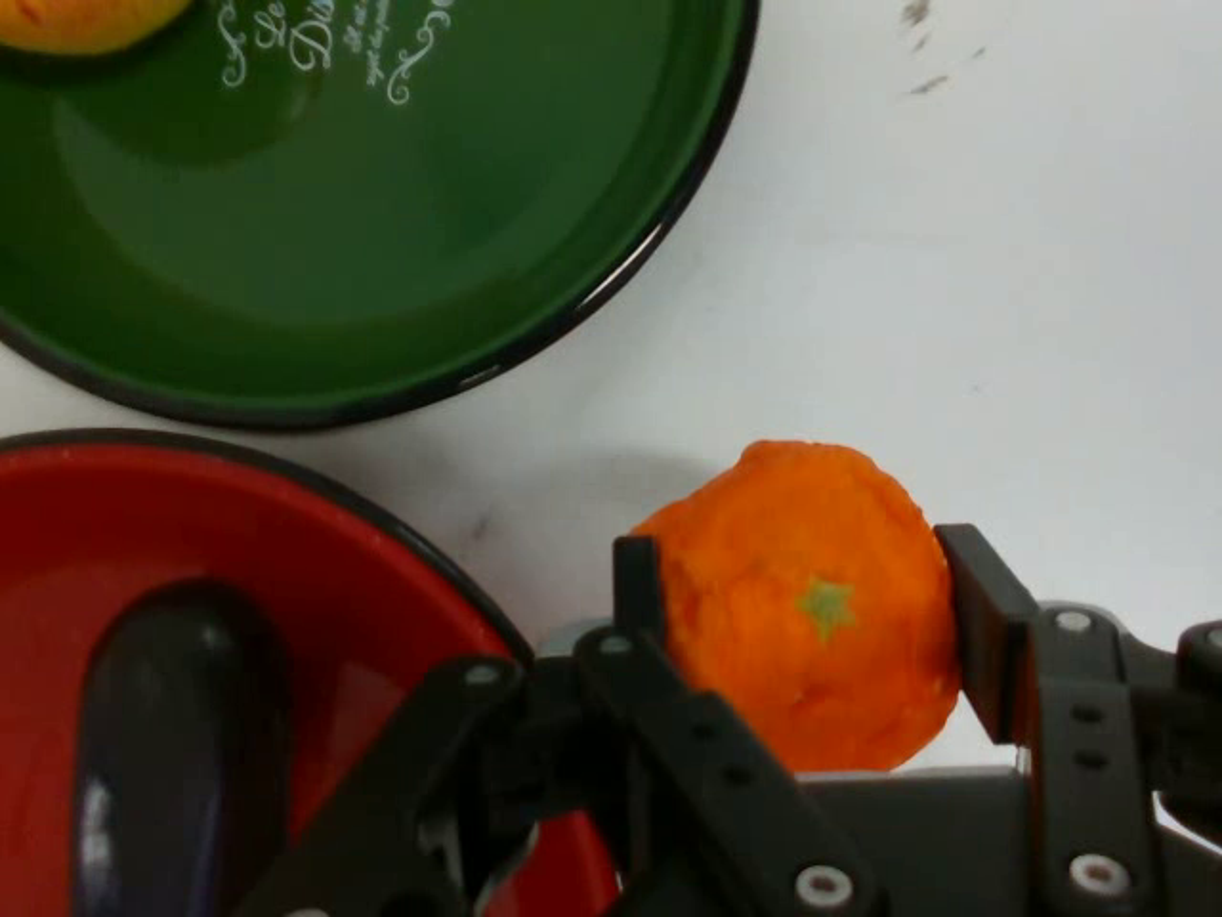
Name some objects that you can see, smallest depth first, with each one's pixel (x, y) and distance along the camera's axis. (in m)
yellow orange fruit: [804, 587]; 0.173 m
dark purple eggplant: [182, 788]; 0.234 m
red plate: [361, 606]; 0.266 m
green plate: [275, 213]; 0.295 m

